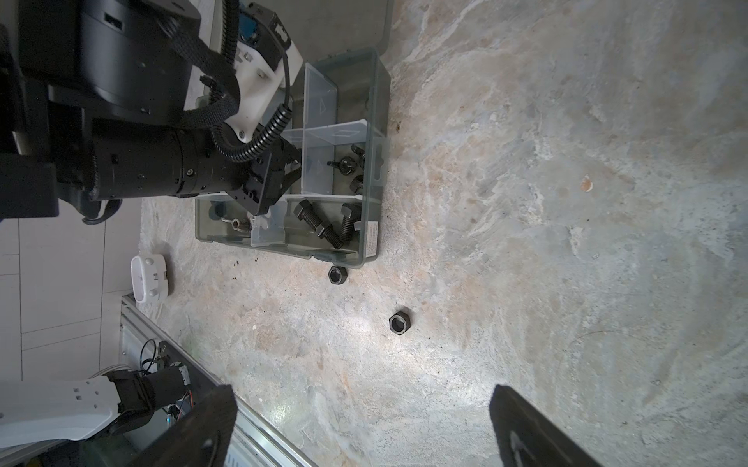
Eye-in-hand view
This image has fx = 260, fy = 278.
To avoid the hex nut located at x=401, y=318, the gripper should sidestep left.
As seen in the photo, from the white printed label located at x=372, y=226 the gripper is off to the left.
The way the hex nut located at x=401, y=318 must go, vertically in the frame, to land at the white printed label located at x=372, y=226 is up.
